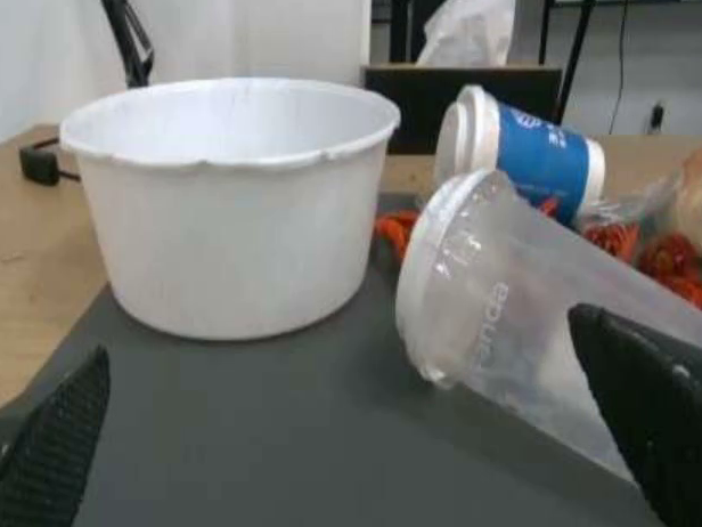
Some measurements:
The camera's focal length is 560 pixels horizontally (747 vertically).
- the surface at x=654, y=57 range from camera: 270 cm
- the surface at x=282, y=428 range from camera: 27 cm
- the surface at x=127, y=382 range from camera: 30 cm
